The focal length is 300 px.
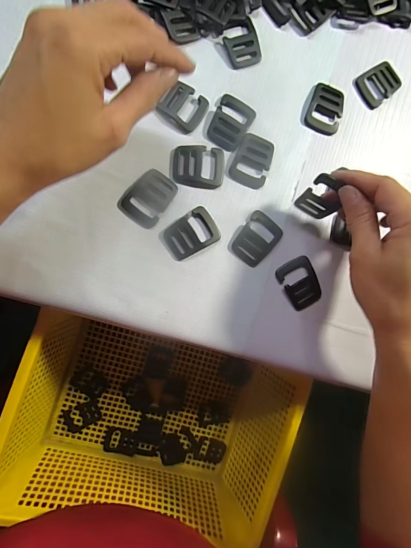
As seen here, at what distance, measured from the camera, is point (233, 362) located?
17.28 inches

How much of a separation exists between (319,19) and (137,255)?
27.0 centimetres

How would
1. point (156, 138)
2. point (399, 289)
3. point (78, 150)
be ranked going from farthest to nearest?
point (156, 138), point (399, 289), point (78, 150)

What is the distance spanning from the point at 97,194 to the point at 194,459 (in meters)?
0.38

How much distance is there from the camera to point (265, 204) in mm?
269

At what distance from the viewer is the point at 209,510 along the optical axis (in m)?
0.38

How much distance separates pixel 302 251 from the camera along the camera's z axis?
275 mm

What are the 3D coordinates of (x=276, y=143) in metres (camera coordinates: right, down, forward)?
(0.063, -0.117, 0.272)

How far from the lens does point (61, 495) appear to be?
1.099 feet

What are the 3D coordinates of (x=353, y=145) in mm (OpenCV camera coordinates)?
(138, -119, 284)

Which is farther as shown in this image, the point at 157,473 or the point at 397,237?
the point at 157,473

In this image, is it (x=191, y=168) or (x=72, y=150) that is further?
(x=191, y=168)

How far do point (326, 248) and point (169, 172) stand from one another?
0.512 feet

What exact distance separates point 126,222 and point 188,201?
54mm

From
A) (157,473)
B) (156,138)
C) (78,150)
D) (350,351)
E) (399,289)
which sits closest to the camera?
(78,150)

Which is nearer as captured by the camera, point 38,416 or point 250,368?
point 38,416

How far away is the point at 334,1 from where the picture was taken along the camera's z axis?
0.27 m

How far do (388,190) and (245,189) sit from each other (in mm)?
110

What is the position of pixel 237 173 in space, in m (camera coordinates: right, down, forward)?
(0.028, -0.087, 0.264)

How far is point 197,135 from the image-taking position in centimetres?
25.8

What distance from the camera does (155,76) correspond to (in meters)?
0.18

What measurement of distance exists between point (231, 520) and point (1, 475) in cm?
26.6

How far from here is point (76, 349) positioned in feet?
1.30
